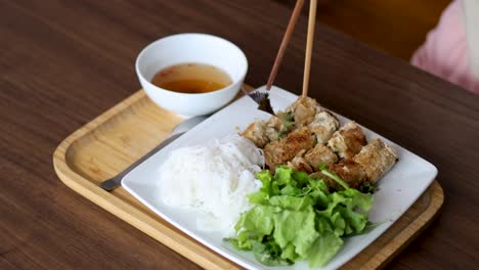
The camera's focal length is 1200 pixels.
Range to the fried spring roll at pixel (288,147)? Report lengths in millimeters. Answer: I'd estimate 1209 mm.
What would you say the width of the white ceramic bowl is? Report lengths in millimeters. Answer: Best guess: 122 mm.
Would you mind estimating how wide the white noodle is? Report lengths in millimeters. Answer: Something like 104 mm.
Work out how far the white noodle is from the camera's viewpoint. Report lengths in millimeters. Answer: It's roughly 1152 mm from the lens.
